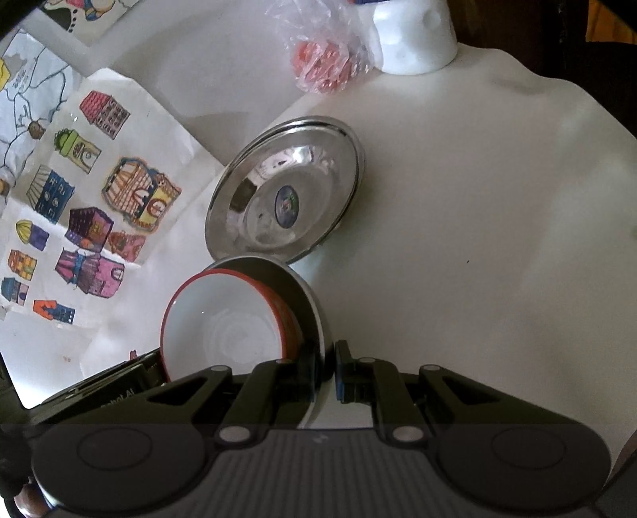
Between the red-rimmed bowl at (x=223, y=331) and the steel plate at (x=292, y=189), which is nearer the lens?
The red-rimmed bowl

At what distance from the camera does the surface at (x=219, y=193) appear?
Approximately 29.0 cm

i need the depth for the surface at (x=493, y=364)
Approximately 15.9 cm

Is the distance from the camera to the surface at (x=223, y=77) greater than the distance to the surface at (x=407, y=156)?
Yep

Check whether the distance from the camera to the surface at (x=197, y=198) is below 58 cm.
Yep

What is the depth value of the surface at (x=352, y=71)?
Approximately 27.2 cm

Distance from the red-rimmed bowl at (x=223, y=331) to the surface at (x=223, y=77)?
Approximately 29.5 cm

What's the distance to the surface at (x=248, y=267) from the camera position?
Approximately 16.1 cm

